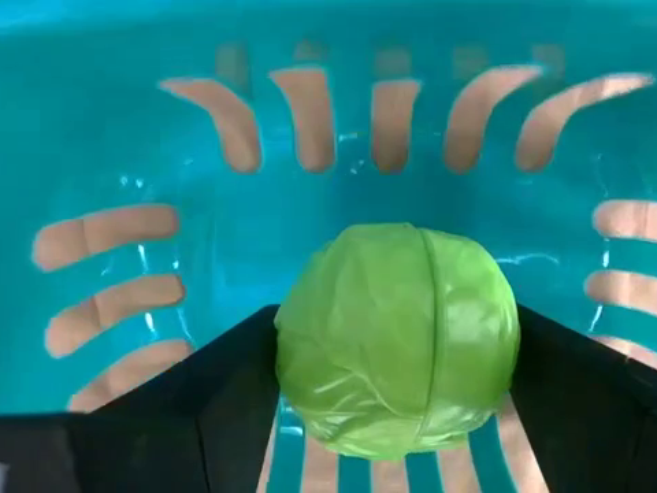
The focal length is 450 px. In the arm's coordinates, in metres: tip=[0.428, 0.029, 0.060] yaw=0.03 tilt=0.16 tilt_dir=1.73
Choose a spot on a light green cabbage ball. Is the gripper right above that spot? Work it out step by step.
Light green cabbage ball: at (397, 340)
Spot straight below the gripper: (398, 322)
Error right in the image ≈ -0.003 m
Error up in the image ≈ 0.008 m (measured in the arm's xy plane; from this camera angle, the point appears below the landing spot)
Image right, in the arm's axes = (cos(yaw), sin(yaw)) = (cos(0.03), sin(0.03)) = (1.000, 0.030)
Image up, in the arm's axes = (-sin(yaw), cos(yaw)) = (-0.030, 1.000)
Move = error right × image right + error up × image up = -0.003 × (1.000, 0.030) + 0.008 × (-0.030, 1.000) = (-0.003, 0.008) m
Target = tip + move = (0.428, 0.029) + (-0.003, 0.008) = (0.425, 0.037) m
Distance to move = √((-0.003)² + 0.008²) = 0.009 m
Lined up (within 0.02 m)? 0.009 < 0.02, so yes
